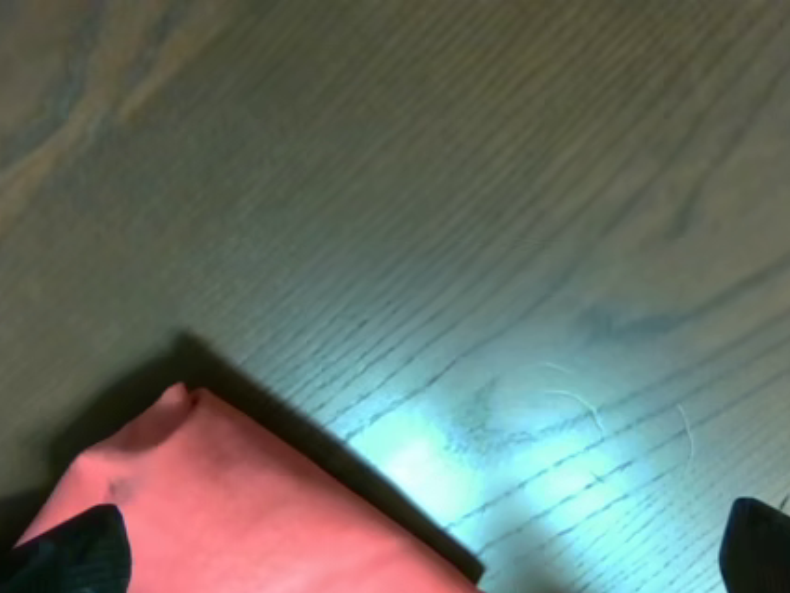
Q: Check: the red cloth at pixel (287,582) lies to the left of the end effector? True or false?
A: true
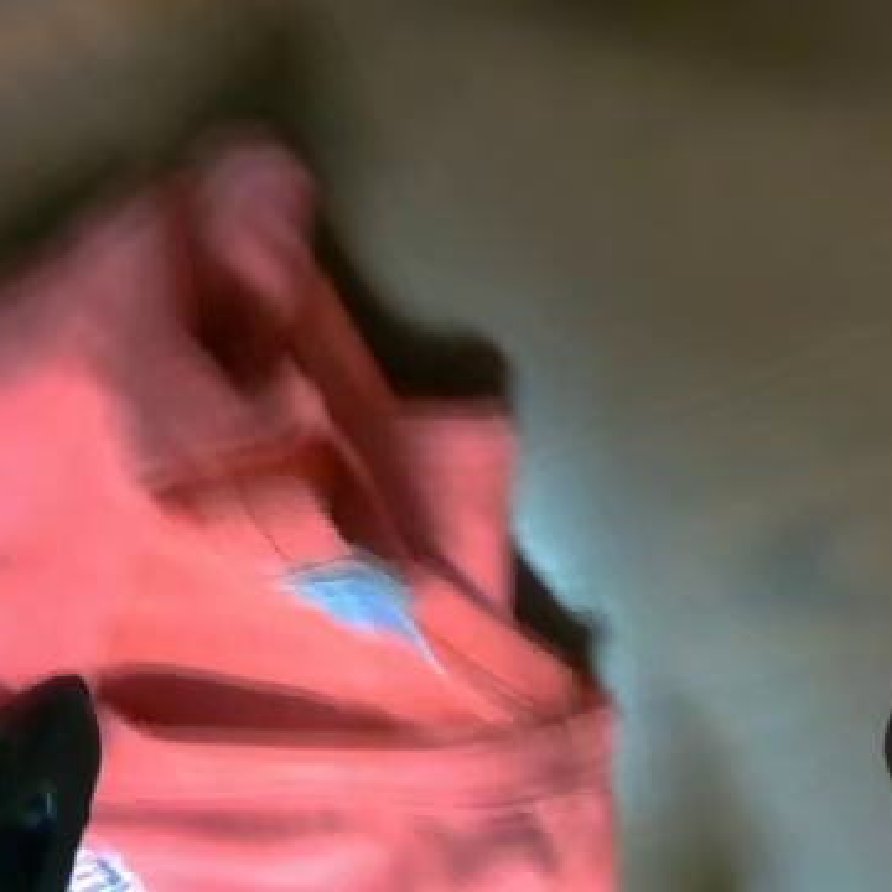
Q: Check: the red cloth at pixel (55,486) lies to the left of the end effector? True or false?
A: true
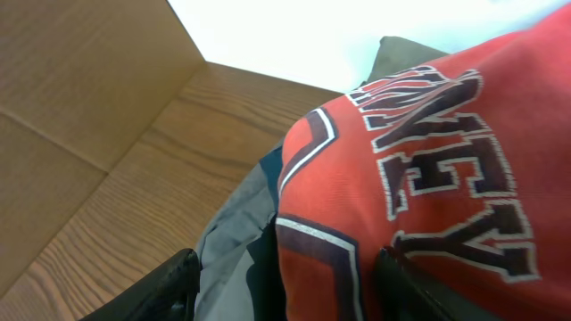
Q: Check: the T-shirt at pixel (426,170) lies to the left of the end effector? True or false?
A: false
